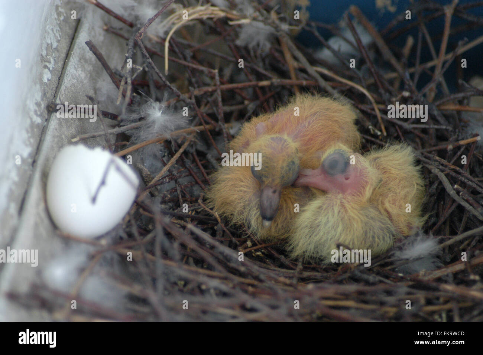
Estimate how far the fluffy white feather @ 154,129 lies from the white eggshell @ 84,186 in the physical scene. In mm, please. Roughly is fine. Answer in JSON.
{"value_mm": 48}
Give your best guess for how wide the white eggshell @ 84,186 is. In mm, please. Roughly is fine. Answer in JSON.
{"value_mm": 27}
Could you tell me the width of the fluffy white feather @ 154,129 in mm? Roughly is fine. Answer in JSON.
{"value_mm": 24}
How far is the fluffy white feather @ 154,129 from where the picture was taken in mm? Roughly is fine. Answer in JSON.
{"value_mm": 194}
